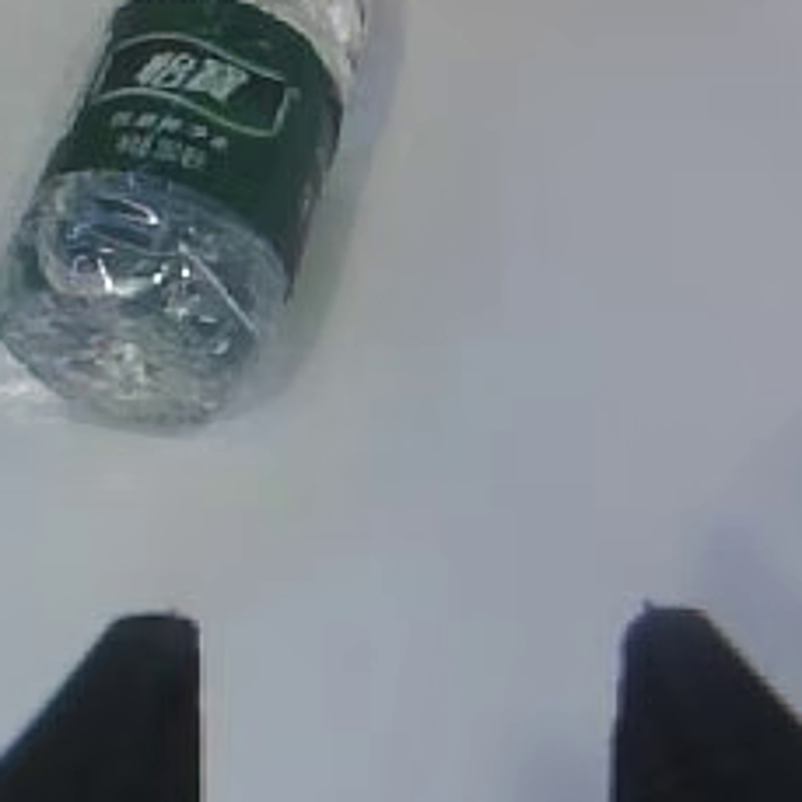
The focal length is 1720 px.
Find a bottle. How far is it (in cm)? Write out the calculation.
Location: (148, 267)
Edge pixels: (103, 50), (330, 153)
Size in pixels = √((330 − 103)² + (153 − 50)²) = 249 px
Real size ≈ 5.6 cm
Depth = focal length × real size ÷ size in pixels = 1720 × 5.6 ÷ 249 = 38.7 cm
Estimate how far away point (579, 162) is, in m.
0.429
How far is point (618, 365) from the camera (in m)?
0.395
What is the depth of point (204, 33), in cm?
38.7
